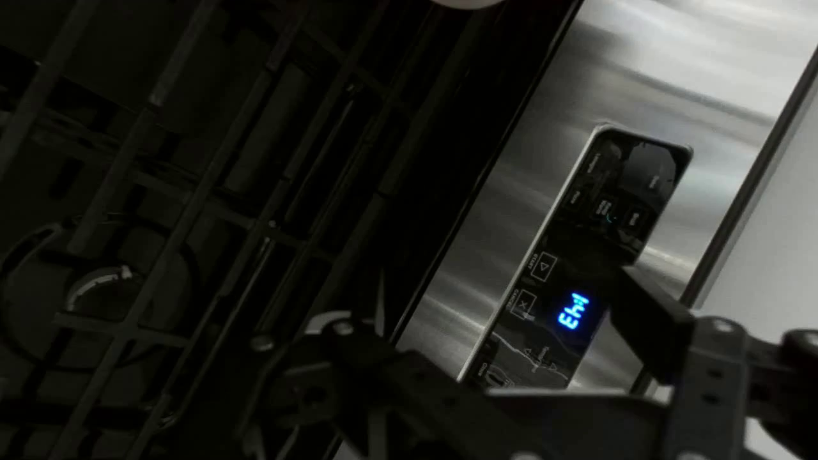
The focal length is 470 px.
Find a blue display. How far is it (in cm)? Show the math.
Location: (569, 318)
Edges: (565, 326), (581, 295)
Size in the image = √((581 − 565)² + (326 − 295)²) = 35 px
True size ≈ 2.4 cm
Depth = focal length × true size ÷ size in the image = 470 × 2.4 ÷ 35 = 32.2 cm
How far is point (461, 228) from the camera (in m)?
0.379
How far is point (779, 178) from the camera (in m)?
0.312
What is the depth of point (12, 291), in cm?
28.7
